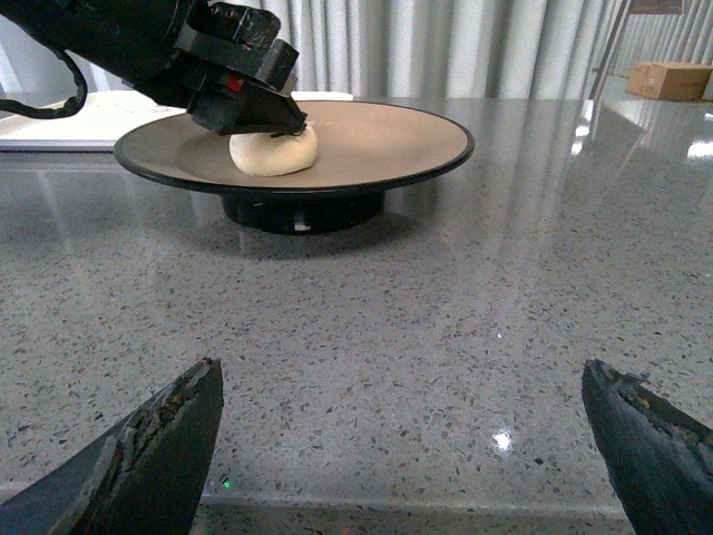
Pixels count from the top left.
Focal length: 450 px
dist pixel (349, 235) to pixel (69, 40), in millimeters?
I get 169 millimeters.

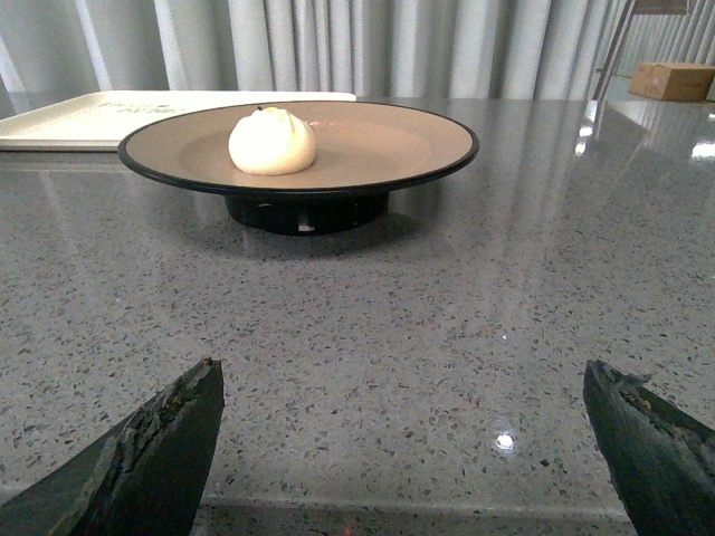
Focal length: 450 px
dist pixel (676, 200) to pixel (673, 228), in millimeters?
I get 58 millimeters.

